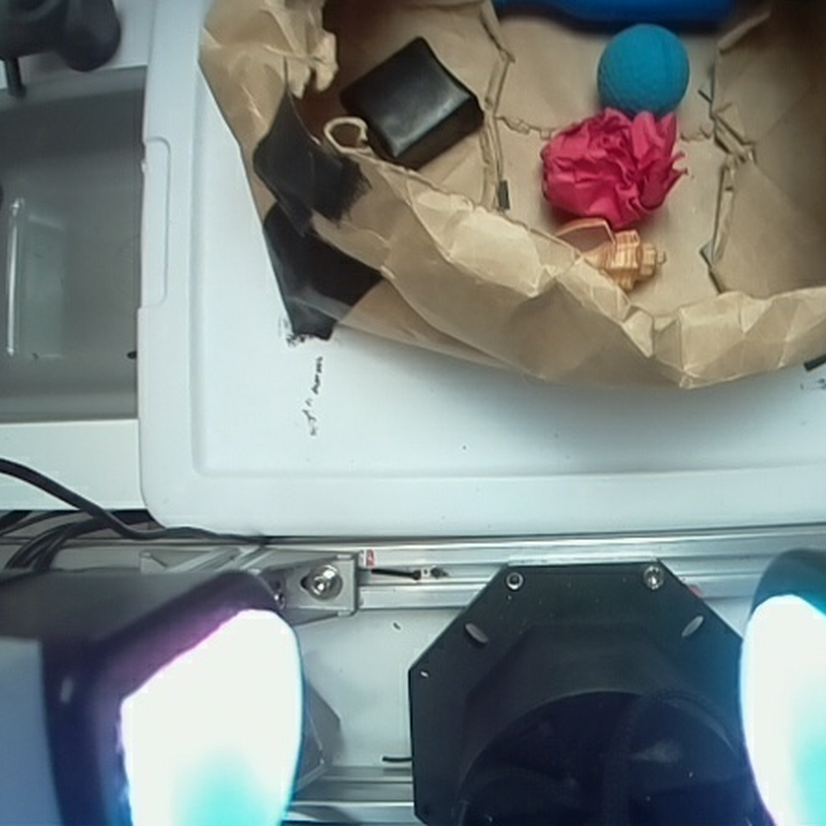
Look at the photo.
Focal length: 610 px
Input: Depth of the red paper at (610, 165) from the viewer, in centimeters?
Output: Looks like 25.2 cm.
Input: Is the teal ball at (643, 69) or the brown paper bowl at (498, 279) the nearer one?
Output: The brown paper bowl is in front.
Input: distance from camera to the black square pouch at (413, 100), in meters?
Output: About 0.261 m from the camera.
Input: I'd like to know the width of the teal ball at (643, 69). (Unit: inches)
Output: Close to 1.5 in.
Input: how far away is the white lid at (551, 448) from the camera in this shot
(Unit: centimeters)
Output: Roughly 27.5 cm from the viewpoint.
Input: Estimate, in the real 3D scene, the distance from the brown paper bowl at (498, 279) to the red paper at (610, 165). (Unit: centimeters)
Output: About 10.4 cm.
